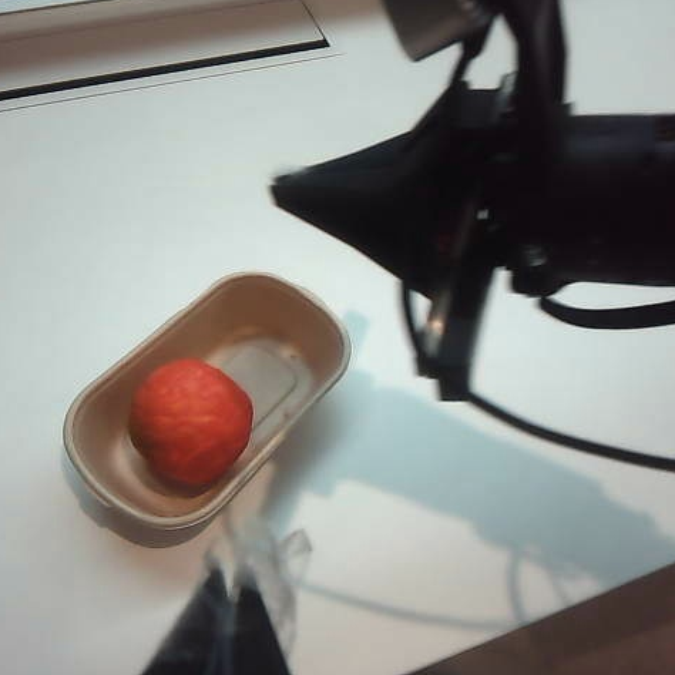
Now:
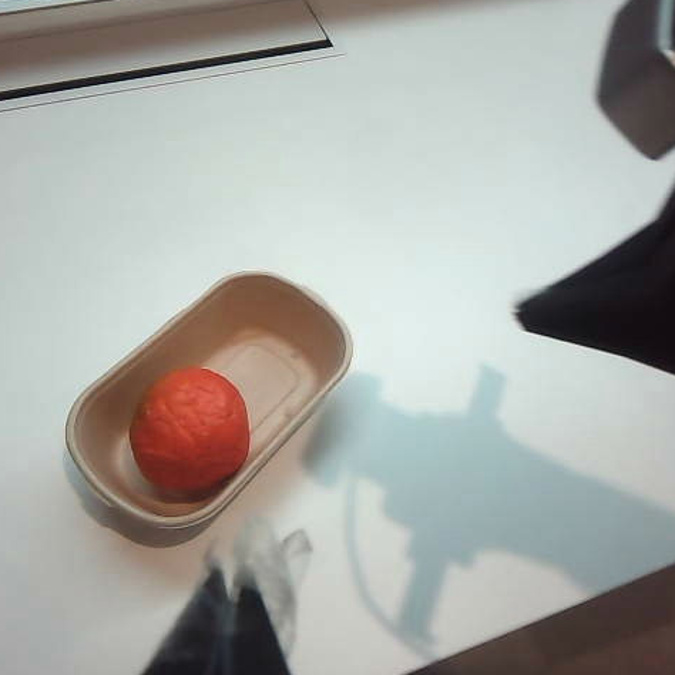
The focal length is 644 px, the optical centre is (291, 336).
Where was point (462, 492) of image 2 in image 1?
[461, 491]
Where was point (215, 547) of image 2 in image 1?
[215, 547]
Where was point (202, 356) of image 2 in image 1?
[201, 355]
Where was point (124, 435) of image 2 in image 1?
[122, 433]
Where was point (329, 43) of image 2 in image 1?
[327, 43]
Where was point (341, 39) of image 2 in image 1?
[339, 39]
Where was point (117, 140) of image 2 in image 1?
[115, 140]
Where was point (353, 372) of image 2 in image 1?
[352, 372]
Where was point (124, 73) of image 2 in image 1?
[123, 73]
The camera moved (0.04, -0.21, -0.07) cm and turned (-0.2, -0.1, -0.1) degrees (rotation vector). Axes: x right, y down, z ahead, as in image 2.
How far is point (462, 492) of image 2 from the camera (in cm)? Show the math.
Same point in image 1: (461, 491)
Lens distortion: small
With the camera's turn undone = (461, 491) rotated by (0.2, 0.1, 0.1) degrees = (462, 489)
Shift in y = 489 - 492 = -3 px, too small to triangulate
Depth ≈ 42.8 cm
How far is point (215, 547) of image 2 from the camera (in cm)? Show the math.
Same point in image 1: (215, 547)
Lens distortion: small
With the camera's turn undone = (215, 547) rotated by (0.2, 0.1, 0.1) degrees = (216, 544)
Shift in y = 544 - 547 = -3 px, too small to triangulate
Depth ≈ 40.1 cm
